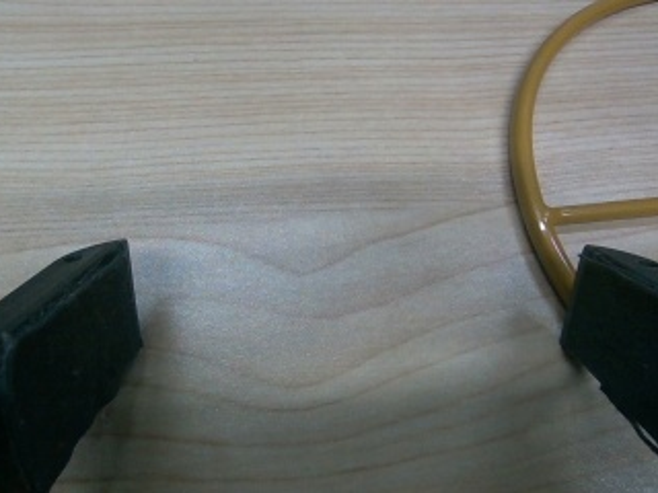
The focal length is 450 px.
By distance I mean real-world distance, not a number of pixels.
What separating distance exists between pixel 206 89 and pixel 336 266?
0.254ft

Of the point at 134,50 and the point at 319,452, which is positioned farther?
the point at 134,50

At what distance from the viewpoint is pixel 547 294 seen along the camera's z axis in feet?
0.47

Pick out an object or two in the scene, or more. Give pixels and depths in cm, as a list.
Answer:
- table (284, 132): 15.1 cm

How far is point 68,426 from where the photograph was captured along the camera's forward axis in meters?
0.07

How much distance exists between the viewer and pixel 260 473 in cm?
11.8

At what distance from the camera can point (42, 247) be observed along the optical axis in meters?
0.13

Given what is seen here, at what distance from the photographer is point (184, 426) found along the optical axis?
0.12 metres

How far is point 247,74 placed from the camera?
0.16m

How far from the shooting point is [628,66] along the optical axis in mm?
179

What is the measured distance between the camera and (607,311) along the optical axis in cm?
9.0

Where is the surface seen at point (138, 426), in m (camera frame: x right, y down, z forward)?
(-0.051, 0.049, 0.118)

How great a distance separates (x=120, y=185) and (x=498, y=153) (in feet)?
0.42

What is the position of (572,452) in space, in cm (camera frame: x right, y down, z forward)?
(6.9, 5.8, 12.8)

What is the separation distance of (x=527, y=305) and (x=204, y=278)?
99 mm

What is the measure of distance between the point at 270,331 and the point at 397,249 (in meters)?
0.05
